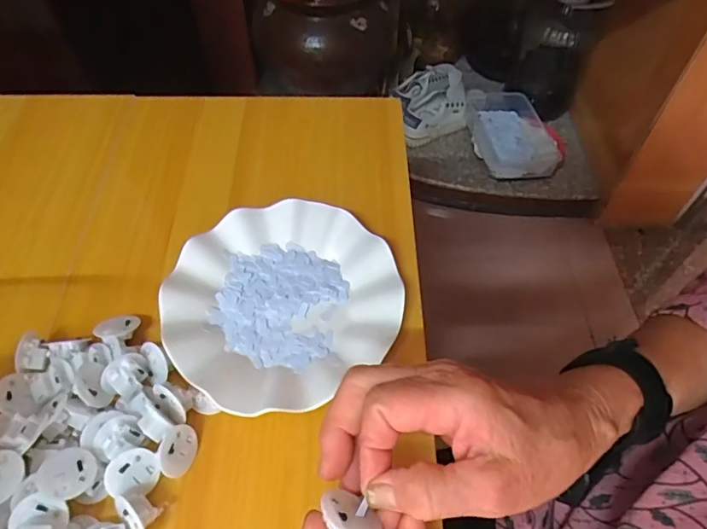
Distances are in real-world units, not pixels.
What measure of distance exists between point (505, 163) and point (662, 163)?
11.61 inches

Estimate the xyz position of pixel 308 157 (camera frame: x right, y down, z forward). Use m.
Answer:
(-0.046, -0.109, 0.525)

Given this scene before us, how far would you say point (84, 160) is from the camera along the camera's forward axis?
515 mm

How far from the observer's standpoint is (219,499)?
0.340 meters

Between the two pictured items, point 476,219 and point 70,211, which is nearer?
point 70,211

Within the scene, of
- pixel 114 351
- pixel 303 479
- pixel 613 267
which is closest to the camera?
pixel 303 479

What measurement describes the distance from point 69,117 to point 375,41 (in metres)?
0.760

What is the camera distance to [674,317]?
341mm

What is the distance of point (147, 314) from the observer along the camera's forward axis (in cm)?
42.0

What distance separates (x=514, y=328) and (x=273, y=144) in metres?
0.657

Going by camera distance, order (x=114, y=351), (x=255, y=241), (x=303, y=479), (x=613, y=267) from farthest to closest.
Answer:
(x=613, y=267) > (x=255, y=241) > (x=114, y=351) > (x=303, y=479)

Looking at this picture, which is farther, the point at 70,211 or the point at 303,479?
the point at 70,211

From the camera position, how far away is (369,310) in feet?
1.346

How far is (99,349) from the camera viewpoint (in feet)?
1.268

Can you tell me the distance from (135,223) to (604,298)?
935 mm

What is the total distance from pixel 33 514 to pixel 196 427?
0.342 ft

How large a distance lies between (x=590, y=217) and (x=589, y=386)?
95.7 centimetres

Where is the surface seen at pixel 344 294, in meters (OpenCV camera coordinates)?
(-0.007, 0.025, 0.426)

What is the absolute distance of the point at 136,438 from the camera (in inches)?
13.56

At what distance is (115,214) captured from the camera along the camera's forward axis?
482 millimetres

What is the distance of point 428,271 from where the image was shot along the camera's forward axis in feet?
3.647

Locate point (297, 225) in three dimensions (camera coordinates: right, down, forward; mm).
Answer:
(-49, -34, 454)

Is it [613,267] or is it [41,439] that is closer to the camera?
[41,439]
